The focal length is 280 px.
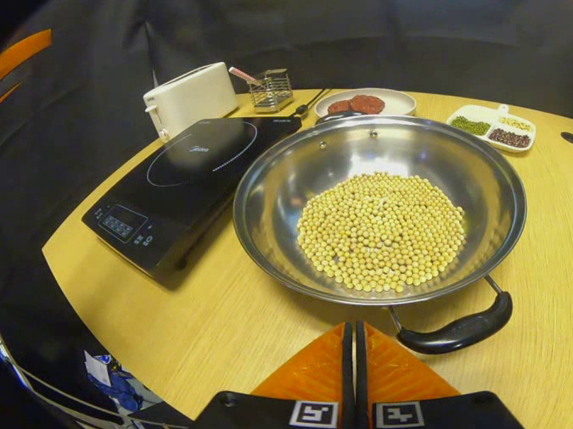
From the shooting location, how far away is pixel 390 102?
1.732 ft

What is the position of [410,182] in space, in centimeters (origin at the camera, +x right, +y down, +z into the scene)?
(14.5, -4.4, 29.8)

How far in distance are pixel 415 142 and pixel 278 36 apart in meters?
0.642

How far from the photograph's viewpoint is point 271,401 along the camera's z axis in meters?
0.070

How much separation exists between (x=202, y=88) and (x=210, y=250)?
0.473m

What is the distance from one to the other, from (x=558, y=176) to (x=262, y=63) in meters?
0.844

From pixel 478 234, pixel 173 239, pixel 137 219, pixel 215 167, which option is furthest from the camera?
pixel 215 167

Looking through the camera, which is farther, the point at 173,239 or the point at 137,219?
the point at 137,219

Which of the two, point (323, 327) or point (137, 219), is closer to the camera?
point (323, 327)

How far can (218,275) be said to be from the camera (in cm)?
28.8

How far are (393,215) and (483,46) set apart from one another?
1.893 feet

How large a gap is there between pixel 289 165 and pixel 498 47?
0.606 metres

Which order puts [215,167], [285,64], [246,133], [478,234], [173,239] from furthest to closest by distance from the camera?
[285,64] → [246,133] → [215,167] → [173,239] → [478,234]

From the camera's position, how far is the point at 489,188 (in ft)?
0.706

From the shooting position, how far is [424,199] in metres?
0.274

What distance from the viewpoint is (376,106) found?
49.8 centimetres

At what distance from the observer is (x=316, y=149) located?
1.084 feet

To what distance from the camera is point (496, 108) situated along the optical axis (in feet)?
1.446

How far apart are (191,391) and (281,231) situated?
0.205 metres

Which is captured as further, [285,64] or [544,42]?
[285,64]

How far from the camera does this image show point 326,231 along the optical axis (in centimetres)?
28.1

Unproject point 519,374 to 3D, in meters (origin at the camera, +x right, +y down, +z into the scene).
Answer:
(0.166, 0.147, 0.117)

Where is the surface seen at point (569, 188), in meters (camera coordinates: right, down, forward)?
(0.389, -0.044, 0.228)
